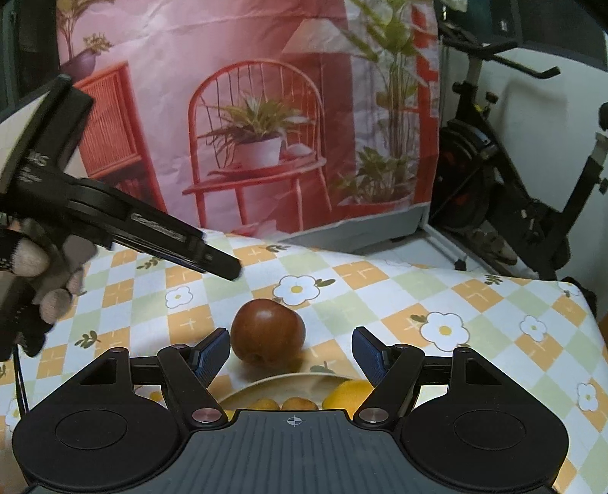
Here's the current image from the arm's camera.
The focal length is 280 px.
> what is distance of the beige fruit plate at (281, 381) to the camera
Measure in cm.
21.5 cm.
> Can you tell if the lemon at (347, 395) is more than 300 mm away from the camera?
No.
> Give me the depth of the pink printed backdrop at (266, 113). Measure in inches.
28.8 in.
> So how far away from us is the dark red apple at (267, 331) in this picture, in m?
0.227 m.
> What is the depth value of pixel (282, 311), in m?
0.237 m.
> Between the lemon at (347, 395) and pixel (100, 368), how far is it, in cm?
14.8 cm.
